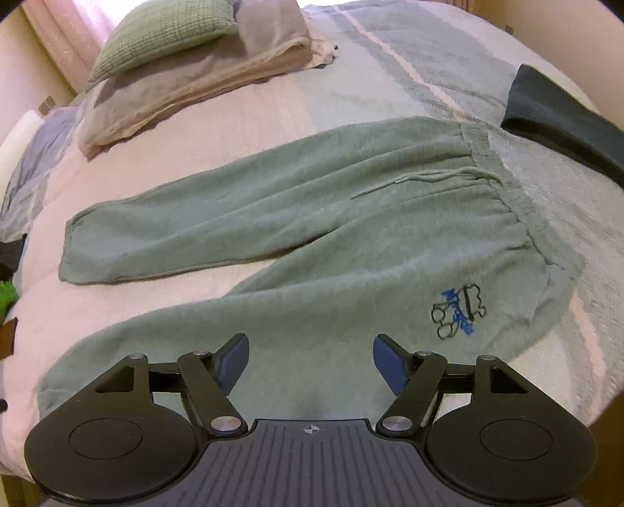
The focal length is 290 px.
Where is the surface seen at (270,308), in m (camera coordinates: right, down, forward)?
(-0.038, 0.043, 0.310)

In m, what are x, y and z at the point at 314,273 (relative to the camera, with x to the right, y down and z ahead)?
(0.009, 0.005, 0.333)

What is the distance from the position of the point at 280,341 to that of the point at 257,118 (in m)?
0.435

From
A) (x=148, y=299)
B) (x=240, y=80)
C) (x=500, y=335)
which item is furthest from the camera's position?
(x=240, y=80)

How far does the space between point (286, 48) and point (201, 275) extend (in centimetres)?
53.5

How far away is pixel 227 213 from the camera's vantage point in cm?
38.7

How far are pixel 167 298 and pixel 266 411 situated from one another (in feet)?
0.695

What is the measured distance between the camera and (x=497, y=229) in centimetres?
30.9

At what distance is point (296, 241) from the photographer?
352mm

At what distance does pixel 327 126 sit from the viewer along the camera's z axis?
0.468 m

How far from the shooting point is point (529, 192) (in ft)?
1.117

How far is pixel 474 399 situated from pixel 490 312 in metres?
0.268

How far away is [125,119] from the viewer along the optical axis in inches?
23.06

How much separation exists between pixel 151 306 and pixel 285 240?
0.221 meters

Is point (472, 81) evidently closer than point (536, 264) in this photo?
No

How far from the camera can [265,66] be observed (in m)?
0.556

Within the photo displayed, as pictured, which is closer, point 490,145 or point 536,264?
point 536,264

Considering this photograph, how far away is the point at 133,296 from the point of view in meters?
0.397

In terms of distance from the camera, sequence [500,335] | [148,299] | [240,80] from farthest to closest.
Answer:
[240,80] > [148,299] > [500,335]

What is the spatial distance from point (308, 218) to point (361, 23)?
828mm

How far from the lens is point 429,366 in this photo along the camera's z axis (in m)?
0.080

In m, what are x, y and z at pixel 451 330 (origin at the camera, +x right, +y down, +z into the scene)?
(0.157, 0.067, 0.282)
